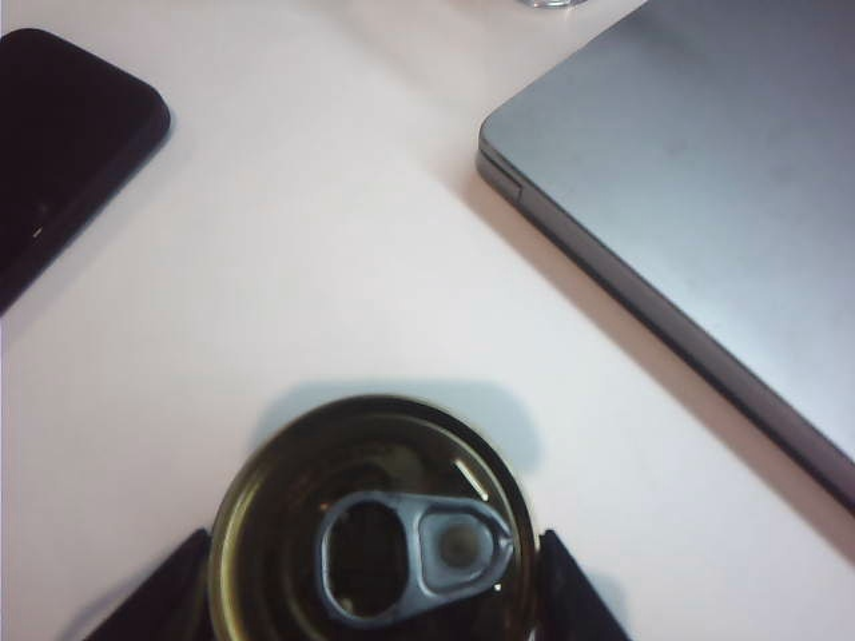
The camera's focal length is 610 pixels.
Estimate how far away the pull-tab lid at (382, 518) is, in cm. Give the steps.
True span ~ 5.2 cm
Edge pixels: (217, 518), (529, 518)
Span in the image = 529 - 217 = 312 px
Depth = focal length * true span / span in the image = 610 * 5.2 / 312 = 10.2 cm
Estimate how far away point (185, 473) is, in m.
0.182
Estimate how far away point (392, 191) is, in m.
0.223
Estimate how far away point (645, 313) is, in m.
0.192
